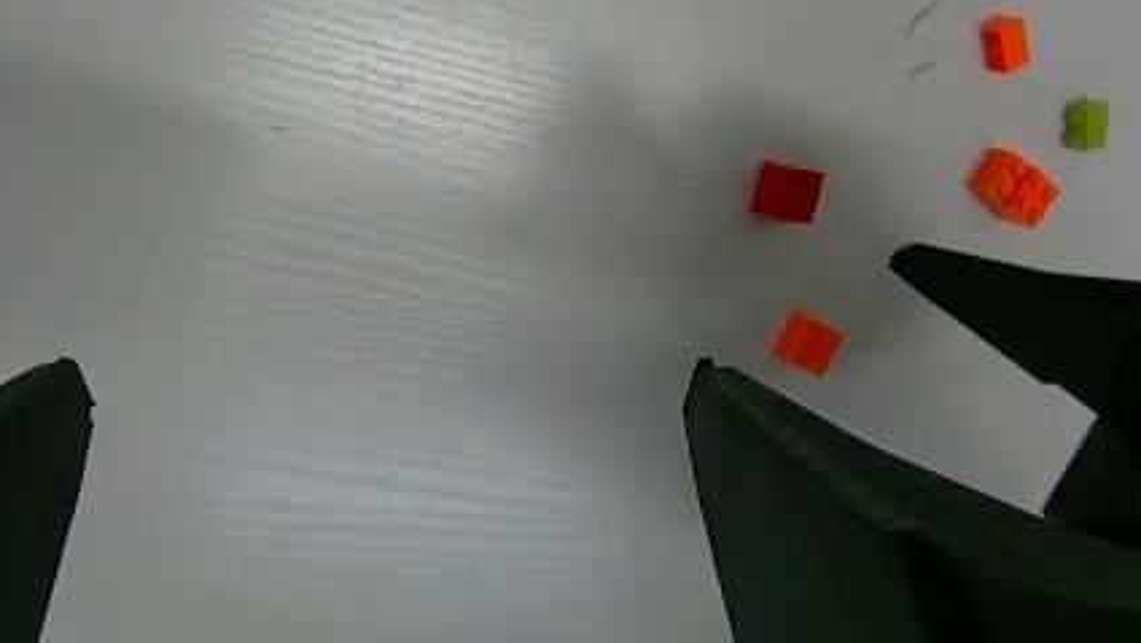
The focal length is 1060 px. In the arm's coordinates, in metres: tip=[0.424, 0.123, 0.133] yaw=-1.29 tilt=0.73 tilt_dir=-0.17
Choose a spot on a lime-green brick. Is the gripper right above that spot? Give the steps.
Lime-green brick: at (1085, 114)
Where the gripper would land: (221, 227)
Gap right in the picture ~ 0.293 m
Gap up in the picture ~ 0.015 m
Picture right, in the arm's axes = (cos(yaw), sin(yaw)) = (cos(-1.29), sin(-1.29)) = (0.277, -0.961)
Picture up, in the arm's axes = (-sin(yaw), cos(yaw)) = (0.961, 0.277)
Move = gap right * picture right + gap up * picture up = 0.293 * (0.277, -0.961) + 0.015 * (0.961, 0.277) = (0.096, -0.277) m
Goal = tip + move = (0.424, 0.123) + (0.096, -0.277) = (0.520, -0.154) m
Distance to move = sqrt(0.096**2 + (-0.277)**2) = 0.293 m
Lined up (within 0.02 m)? 0.293 >= 0.02, so no
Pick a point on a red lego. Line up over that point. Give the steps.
Red lego: at (787, 189)
Where the gripper would land: (221, 227)
Gap right in the picture ~ 0.165 m
Gap up in the picture ~ -0.001 m
Picture right, in the arm's axes = (cos(yaw), sin(yaw)) = (cos(-1.29), sin(-1.29)) = (0.277, -0.961)
Picture up, in the arm's axes = (-sin(yaw), cos(yaw)) = (0.961, 0.277)
Move = gap right * picture right + gap up * picture up = 0.165 * (0.277, -0.961) + (-0.001) * (0.961, 0.277) = (0.045, -0.159) m
Goal = tip + move = (0.424, 0.123) + (0.045, -0.159) = (0.469, -0.036) m
Distance to move = sqrt(0.045**2 + (-0.159)**2) = 0.165 m
Lined up already (within 0.02 m)? 0.165 >= 0.02, so no
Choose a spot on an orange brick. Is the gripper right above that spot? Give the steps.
Orange brick: at (1002, 33)
Where the gripper would land: (221, 227)
Gap right in the picture ~ 0.247 m
Gap up in the picture ~ 0.043 m
Picture right, in the arm's axes = (cos(yaw), sin(yaw)) = (cos(-1.29), sin(-1.29)) = (0.277, -0.961)
Picture up, in the arm's axes = (-sin(yaw), cos(yaw)) = (0.961, 0.277)
Move = gap right * picture right + gap up * picture up = 0.247 * (0.277, -0.961) + 0.043 * (0.961, 0.277) = (0.110, -0.225) m
Goal = tip + move = (0.424, 0.123) + (0.110, -0.225) = (0.534, -0.102) m
Distance to move = sqrt(0.110**2 + (-0.225)**2) = 0.250 m
Lined up (within 0.02 m)? 0.250 >= 0.02, so no
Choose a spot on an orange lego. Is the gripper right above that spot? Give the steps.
Orange lego: at (1015, 189)
Where the gripper would land: (221, 227)
Gap right in the picture ~ 0.260 m
Gap up in the picture ~ -0.007 m, after correcting for the viewing angle (in raw pixels, the point is above the landing spot)
Picture right, in the arm's axes = (cos(yaw), sin(yaw)) = (cos(-1.29), sin(-1.29)) = (0.277, -0.961)
Picture up, in the arm's axes = (-sin(yaw), cos(yaw)) = (0.961, 0.277)
Move = gap right * picture right + gap up * picture up = 0.260 * (0.277, -0.961) + (-0.007) * (0.961, 0.277) = (0.065, -0.252) m
Goal = tip + move = (0.424, 0.123) + (0.065, -0.252) = (0.489, -0.129) m
Distance to move = sqrt(0.065**2 + (-0.252)**2) = 0.260 m
Lined up (within 0.02 m)? 0.260 >= 0.02, so no
